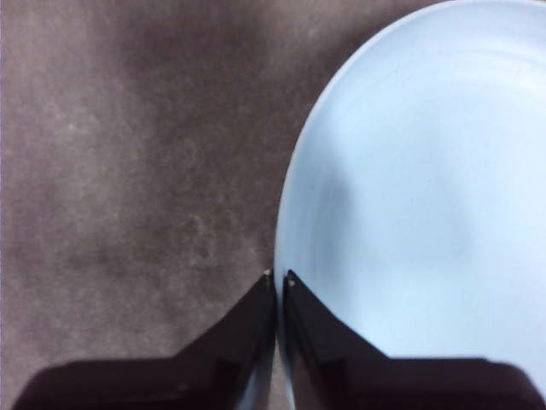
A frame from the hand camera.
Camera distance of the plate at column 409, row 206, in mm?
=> 169 millimetres.
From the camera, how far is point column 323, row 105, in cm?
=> 15.4 centimetres.
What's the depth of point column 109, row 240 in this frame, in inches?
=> 6.6 inches.
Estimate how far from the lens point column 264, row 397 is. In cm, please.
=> 10.6 centimetres.
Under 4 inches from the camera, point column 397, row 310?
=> No.
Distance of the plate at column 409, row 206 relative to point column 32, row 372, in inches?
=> 6.9 inches.
